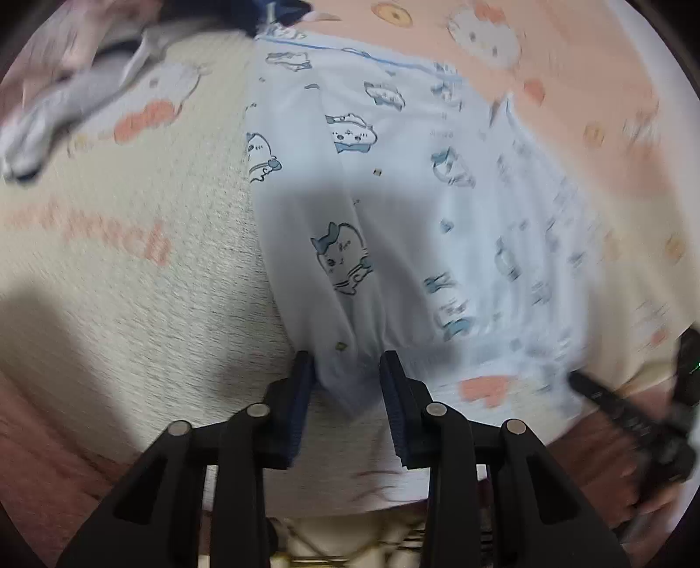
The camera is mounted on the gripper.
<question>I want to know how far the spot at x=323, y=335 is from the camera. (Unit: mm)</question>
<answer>100 millimetres.</answer>
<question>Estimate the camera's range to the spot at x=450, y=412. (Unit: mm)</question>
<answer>66 millimetres.</answer>
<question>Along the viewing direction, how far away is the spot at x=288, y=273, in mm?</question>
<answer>100 millimetres.</answer>
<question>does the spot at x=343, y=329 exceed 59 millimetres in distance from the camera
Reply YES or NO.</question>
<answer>YES.</answer>
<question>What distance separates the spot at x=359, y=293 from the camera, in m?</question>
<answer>0.107 metres.</answer>
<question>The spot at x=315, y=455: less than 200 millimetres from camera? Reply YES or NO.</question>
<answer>YES.</answer>
